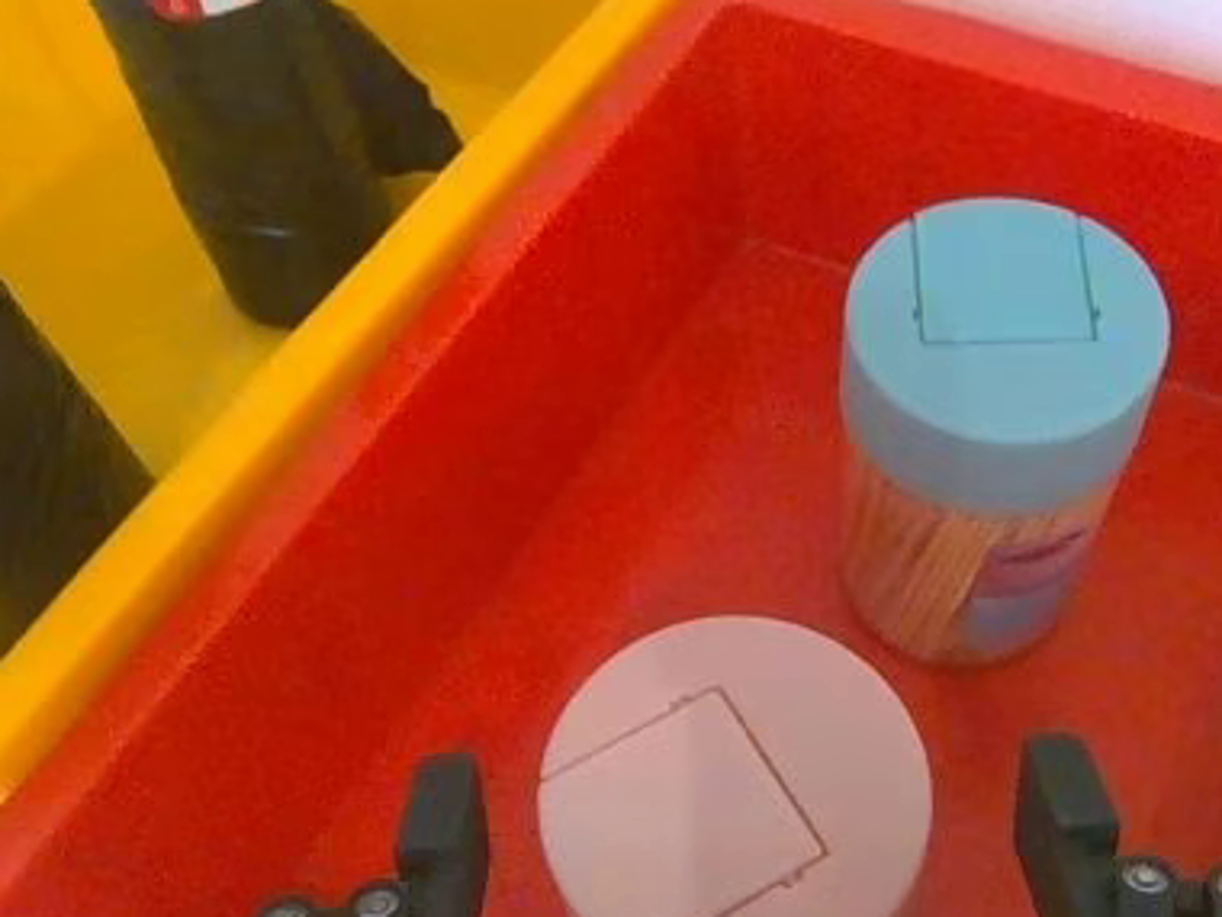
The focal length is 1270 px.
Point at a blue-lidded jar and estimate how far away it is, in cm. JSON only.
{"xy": [1004, 323], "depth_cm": 19.3}
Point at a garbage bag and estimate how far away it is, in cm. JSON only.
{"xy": [278, 104], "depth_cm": 25.8}
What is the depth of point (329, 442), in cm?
21.0
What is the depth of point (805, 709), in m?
0.160
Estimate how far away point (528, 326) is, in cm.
24.0
